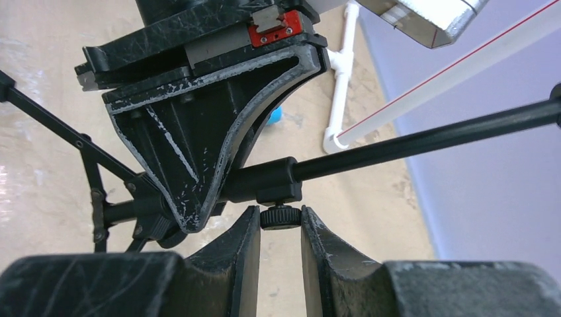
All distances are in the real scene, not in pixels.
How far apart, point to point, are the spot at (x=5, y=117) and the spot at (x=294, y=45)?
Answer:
I'd say 42.2 centimeters.
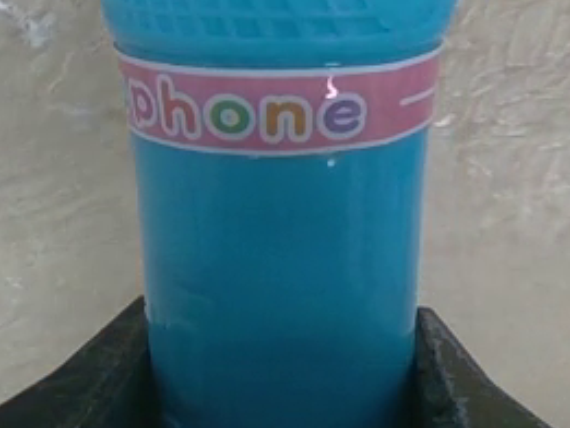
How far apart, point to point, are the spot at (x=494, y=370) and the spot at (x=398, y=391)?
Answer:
I'd say 11.8 centimeters.
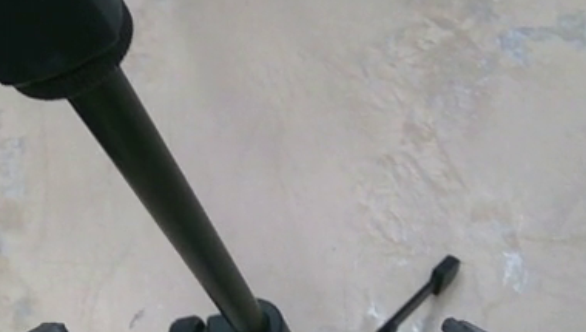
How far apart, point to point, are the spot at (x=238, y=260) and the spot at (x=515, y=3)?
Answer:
I'd say 25.3 centimeters.
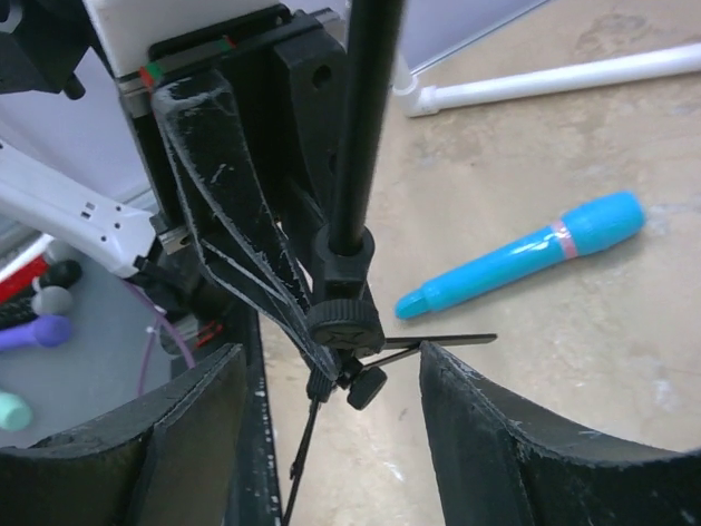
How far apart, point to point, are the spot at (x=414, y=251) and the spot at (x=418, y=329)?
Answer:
I'd say 9.2 centimeters.
